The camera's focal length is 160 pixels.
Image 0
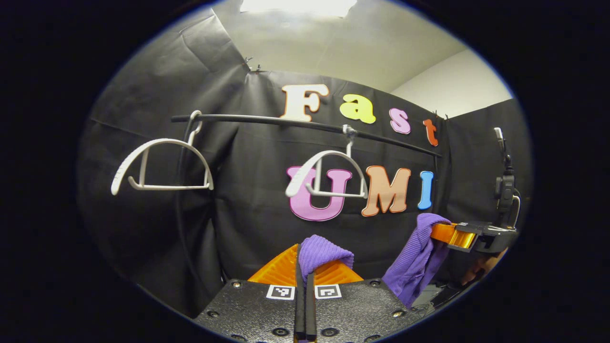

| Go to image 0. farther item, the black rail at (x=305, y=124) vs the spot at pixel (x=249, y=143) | The spot at pixel (x=249, y=143). |
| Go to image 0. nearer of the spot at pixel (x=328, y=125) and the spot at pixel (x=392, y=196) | The spot at pixel (x=328, y=125). |
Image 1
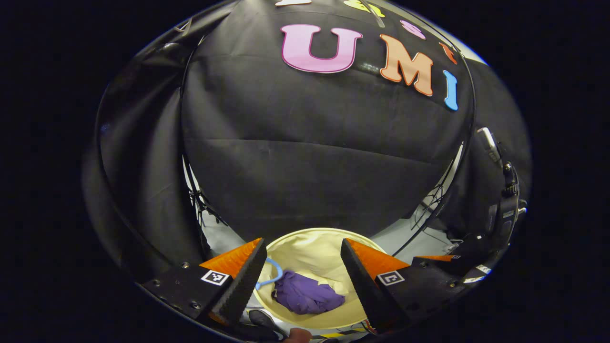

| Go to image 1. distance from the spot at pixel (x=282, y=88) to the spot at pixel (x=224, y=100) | 0.190 metres. |
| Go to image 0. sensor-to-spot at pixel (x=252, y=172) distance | 0.639 metres. |
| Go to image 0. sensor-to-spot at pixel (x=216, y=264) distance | 0.483 metres. |
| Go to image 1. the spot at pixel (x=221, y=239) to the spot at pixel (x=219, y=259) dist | 0.909 metres. |
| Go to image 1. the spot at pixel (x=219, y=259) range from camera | 0.086 metres. |
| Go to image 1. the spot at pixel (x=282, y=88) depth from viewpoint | 0.397 metres. |
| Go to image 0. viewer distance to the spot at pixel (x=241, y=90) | 0.673 metres. |
